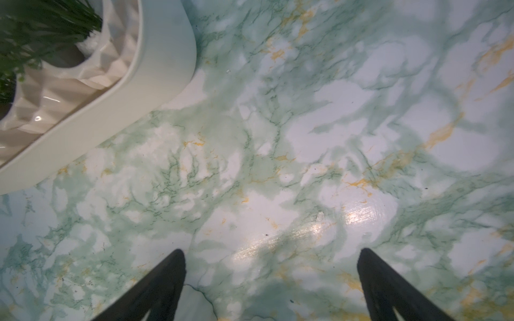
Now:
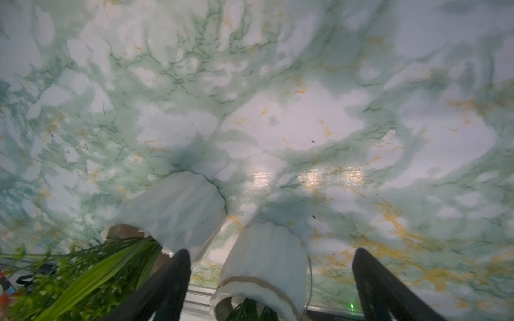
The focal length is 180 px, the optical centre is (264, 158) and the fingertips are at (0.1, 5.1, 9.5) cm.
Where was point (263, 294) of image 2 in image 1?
out of view
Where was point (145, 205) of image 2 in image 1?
out of view
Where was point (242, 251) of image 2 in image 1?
out of view
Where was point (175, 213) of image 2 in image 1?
out of view
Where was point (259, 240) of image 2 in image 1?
out of view
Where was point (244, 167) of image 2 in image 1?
[220, 269]
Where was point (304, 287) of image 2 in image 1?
out of view
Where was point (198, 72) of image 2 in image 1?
[170, 204]
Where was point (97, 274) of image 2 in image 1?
out of view
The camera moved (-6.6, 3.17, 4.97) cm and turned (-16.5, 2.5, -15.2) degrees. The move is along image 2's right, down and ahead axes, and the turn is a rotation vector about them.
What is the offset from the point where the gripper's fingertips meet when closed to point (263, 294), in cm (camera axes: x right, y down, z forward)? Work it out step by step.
Match in image 1: out of view, so can't triangulate
Depth by eye ≈ 14.9 cm
Right of the camera ≈ -0.1 cm
Down from the camera ≈ 10.5 cm
From the fingertips = (right, down, depth) - fingertips = (-0.1, 10.5, 14.9) - (0.1, 5.1, 9.5) = (-0.2, 5.4, 5.4) cm
Between the fingers? no
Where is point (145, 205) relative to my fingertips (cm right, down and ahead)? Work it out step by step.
Match in image 1: out of view, so can't triangulate
Depth by eye ≈ 16.6 cm
Right of the camera ≈ -11.0 cm
Down from the camera ≈ 4.1 cm
From the fingertips = (right, down, depth) - fingertips = (-11.0, 4.1, 16.6) - (0.1, 5.1, 9.5) = (-11.1, -1.0, 7.1) cm
Between the fingers? no
